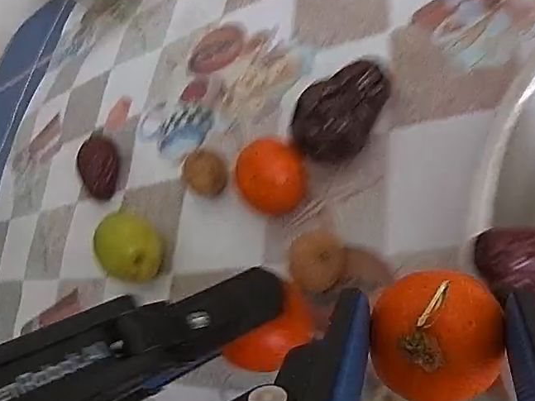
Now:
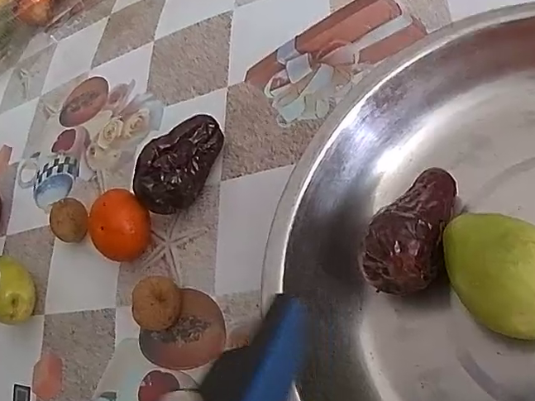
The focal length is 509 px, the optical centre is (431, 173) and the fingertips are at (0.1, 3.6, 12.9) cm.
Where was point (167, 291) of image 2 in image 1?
[330, 248]
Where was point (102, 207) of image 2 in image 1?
[251, 158]
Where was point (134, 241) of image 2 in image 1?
[289, 194]
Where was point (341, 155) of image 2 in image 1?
out of view
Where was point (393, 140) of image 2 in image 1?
out of view
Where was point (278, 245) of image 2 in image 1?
[477, 199]
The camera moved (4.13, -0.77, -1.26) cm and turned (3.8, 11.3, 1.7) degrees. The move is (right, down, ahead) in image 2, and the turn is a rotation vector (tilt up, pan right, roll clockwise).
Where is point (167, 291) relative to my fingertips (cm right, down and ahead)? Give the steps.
In image 1: (330, 248)
Lens distortion: too large to triangulate
Depth: about 20.9 cm
Right of the camera: about -12.3 cm
Down from the camera: about 5.5 cm
Offset = (right, down, depth) - fingertips = (-12.3, 5.5, 20.9) - (0.1, 3.6, 12.9) = (-12.4, 1.9, 8.0) cm
If I closed now, would that point be between the fingertips? no
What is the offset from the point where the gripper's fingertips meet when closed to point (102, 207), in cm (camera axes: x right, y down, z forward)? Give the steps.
In image 1: (251, 158)
Lens distortion: too large to triangulate
Depth: about 21.8 cm
Right of the camera: about -16.7 cm
Down from the camera: about 1.8 cm
Offset = (right, down, depth) - fingertips = (-16.7, 1.8, 21.8) - (0.1, 3.6, 12.9) = (-16.8, -1.8, 8.9) cm
If I closed now, would that point be between the fingertips? no
